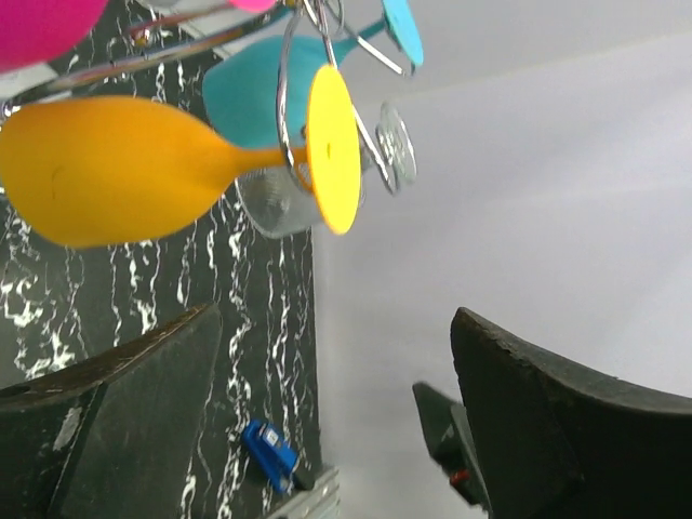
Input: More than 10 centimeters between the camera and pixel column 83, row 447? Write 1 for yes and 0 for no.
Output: 0
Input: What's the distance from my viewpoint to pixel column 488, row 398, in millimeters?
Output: 111 millimeters
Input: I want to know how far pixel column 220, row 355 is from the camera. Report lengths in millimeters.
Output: 587 millimeters
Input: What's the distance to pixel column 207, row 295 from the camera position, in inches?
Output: 22.6 inches
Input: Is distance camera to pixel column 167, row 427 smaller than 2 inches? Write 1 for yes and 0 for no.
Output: 0
